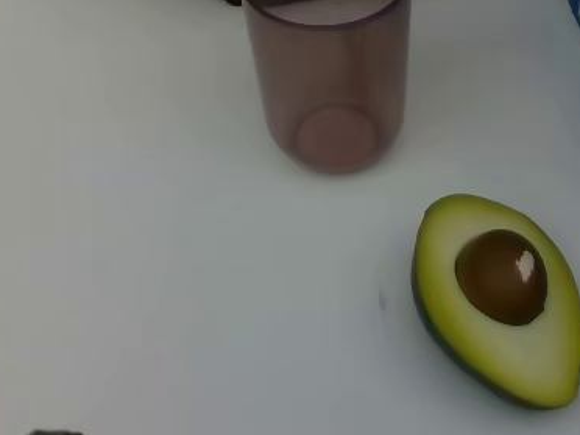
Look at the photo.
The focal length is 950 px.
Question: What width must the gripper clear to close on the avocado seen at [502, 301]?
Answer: 8.6 cm

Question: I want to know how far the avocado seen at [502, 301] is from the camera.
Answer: 35.9 cm

